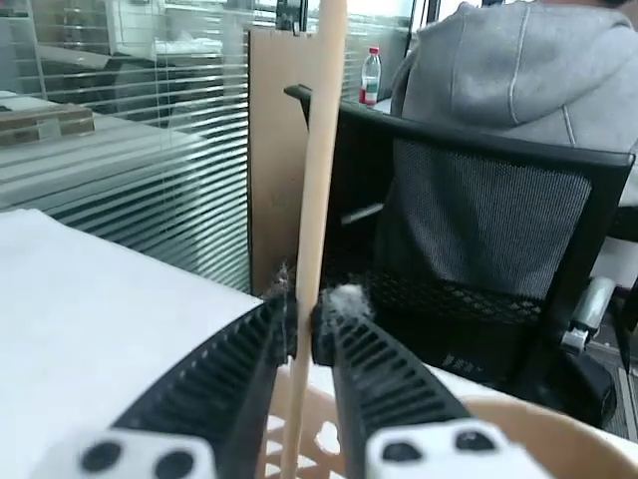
How far does point (225, 272) sit from point (64, 333)? Answer in centimetres.
Answer: 74.8 centimetres
How far does point (64, 149) sit from point (224, 318)? Answer in centimetres.
Answer: 49.5 centimetres
How far does point (305, 342) sit from point (410, 414)? Answer in centimetres.
Answer: 5.2 centimetres
camera to point (48, 164) distance pls
Answer in centimetres.
Answer: 73.2 centimetres
